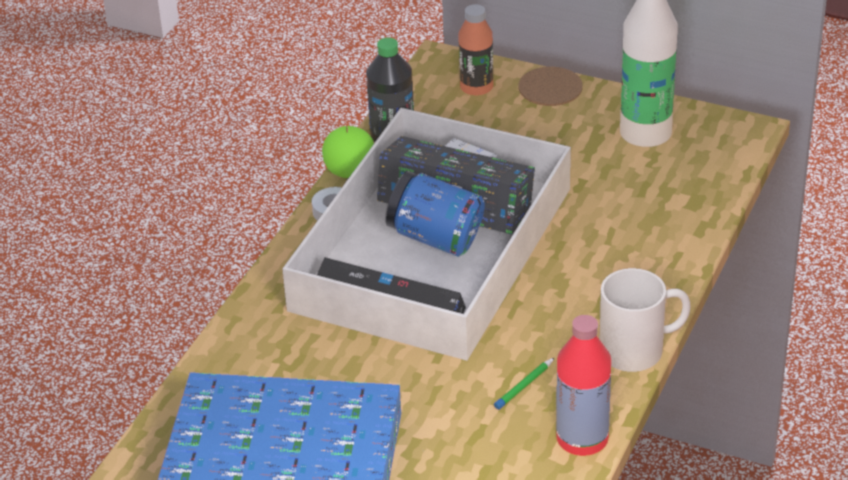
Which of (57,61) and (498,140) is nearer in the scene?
(498,140)

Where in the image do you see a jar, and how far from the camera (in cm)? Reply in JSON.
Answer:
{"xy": [435, 213], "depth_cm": 265.0}

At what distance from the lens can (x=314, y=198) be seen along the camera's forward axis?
2826mm

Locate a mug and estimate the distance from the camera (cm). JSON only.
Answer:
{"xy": [636, 318], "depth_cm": 250.4}

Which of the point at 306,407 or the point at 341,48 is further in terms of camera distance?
the point at 341,48

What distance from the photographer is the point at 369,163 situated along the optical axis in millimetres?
2815

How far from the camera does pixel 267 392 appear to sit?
97.76 inches

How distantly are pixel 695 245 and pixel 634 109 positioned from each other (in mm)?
249

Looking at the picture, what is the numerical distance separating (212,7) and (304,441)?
248.6 cm

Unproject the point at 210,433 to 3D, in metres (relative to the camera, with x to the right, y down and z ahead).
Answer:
(-0.259, 0.235, 2.432)

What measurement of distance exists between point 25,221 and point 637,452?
1397 millimetres

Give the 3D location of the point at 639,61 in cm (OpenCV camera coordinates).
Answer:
(30.4, -25.2, 283.0)

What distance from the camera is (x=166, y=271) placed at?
4015 millimetres

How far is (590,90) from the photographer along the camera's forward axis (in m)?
3.033

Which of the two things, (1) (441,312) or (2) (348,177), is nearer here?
(1) (441,312)

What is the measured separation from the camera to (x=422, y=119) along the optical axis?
2.880 m

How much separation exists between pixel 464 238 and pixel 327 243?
205mm

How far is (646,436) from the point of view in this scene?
361.9 cm

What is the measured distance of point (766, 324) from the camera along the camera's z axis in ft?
10.993
